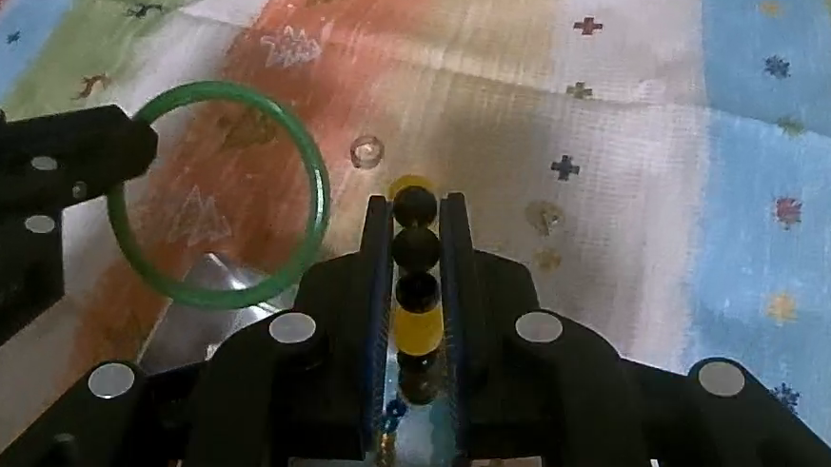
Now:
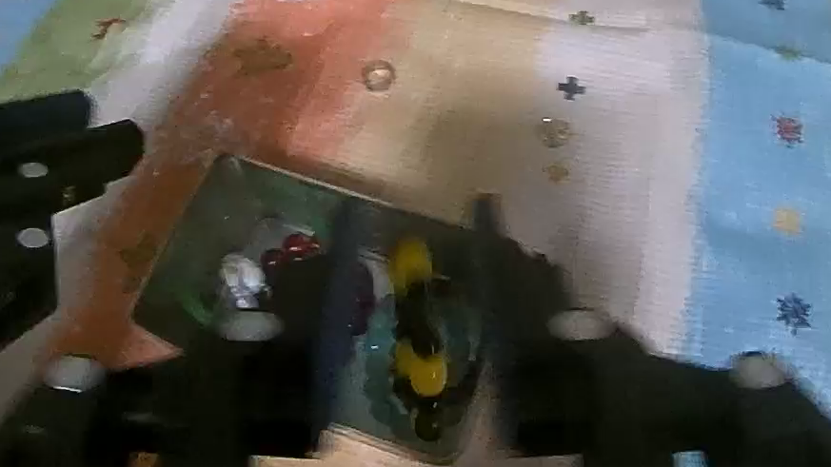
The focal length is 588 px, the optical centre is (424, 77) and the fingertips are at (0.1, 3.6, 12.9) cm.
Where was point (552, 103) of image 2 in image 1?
[545, 184]
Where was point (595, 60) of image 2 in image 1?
[591, 138]
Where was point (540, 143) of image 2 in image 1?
[531, 229]
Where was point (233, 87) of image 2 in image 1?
[218, 160]
